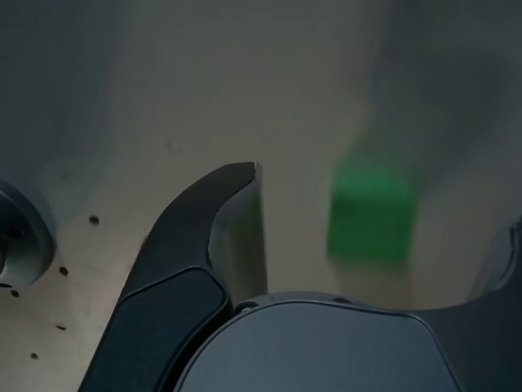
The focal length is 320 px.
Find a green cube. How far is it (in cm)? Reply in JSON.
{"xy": [373, 204], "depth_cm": 19.5}
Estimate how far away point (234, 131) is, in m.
0.194
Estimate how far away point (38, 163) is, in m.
0.231
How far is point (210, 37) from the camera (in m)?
0.175
